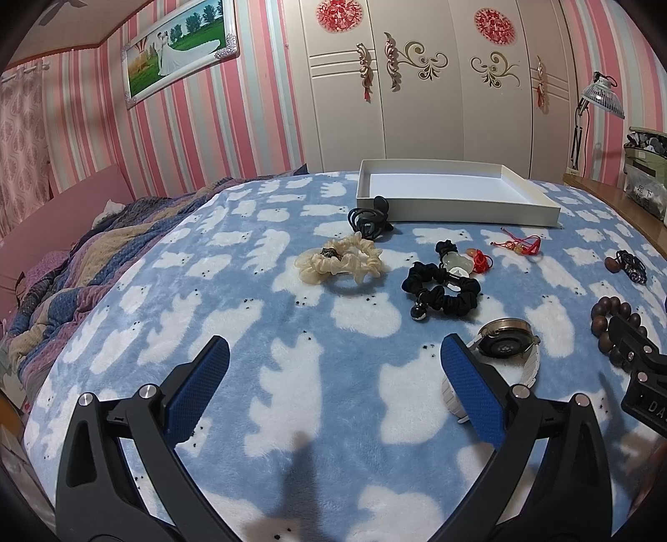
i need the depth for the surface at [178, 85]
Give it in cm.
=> 148.3 centimeters.
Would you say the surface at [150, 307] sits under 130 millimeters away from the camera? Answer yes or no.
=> No.
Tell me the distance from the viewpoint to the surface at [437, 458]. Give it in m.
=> 0.107 meters.
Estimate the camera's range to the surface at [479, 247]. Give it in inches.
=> 10.8 inches.
